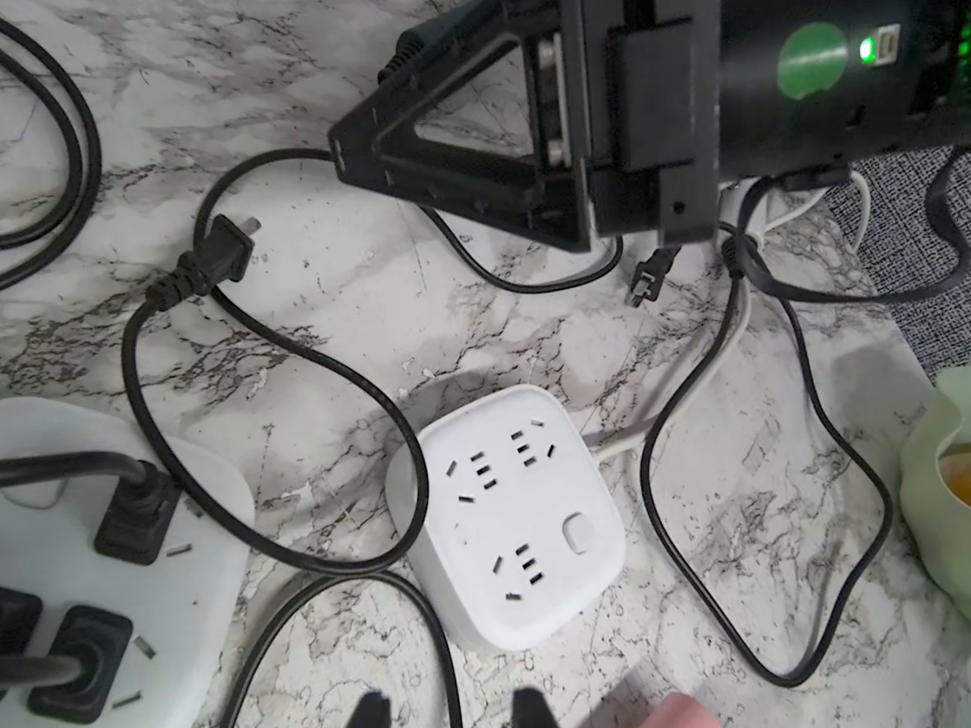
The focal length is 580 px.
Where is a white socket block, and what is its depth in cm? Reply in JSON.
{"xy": [519, 552], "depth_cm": 24.3}
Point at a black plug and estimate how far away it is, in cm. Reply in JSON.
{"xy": [218, 262], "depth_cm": 24.1}
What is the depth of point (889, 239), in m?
0.585
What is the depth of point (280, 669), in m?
0.215
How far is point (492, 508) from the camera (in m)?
0.245
